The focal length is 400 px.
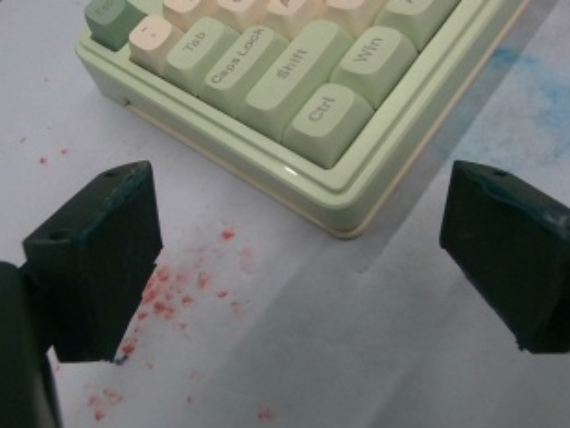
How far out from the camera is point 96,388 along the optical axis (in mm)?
130

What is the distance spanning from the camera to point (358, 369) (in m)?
0.110

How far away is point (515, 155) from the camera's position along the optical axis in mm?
120

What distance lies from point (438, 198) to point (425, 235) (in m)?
0.013

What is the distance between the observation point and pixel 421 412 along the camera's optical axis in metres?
0.101

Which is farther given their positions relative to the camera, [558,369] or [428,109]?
[428,109]

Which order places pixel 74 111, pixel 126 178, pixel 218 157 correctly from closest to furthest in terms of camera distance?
pixel 126 178 → pixel 218 157 → pixel 74 111

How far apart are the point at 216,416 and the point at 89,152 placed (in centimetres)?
12.7

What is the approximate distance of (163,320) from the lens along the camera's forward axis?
0.437 feet

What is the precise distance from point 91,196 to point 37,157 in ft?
0.429

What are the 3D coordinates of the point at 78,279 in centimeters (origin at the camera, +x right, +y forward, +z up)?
(-3.7, 7.1, -1.2)

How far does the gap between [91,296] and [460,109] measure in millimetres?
121

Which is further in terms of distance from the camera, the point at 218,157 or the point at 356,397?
the point at 218,157

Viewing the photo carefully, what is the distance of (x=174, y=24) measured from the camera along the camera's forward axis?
0.146m

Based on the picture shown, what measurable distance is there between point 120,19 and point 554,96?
15.4 centimetres

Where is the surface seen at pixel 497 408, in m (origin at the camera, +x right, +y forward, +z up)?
(0.051, 0.097, -0.047)

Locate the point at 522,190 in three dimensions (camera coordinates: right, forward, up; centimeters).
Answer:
(5.0, 8.3, 0.5)

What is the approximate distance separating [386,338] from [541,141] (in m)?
0.075

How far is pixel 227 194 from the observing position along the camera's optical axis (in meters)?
0.146

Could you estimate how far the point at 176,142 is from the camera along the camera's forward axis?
16.4cm

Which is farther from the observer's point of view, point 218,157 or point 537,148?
point 218,157

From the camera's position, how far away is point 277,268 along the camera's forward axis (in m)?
0.129

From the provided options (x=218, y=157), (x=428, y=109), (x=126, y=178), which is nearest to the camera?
(x=126, y=178)
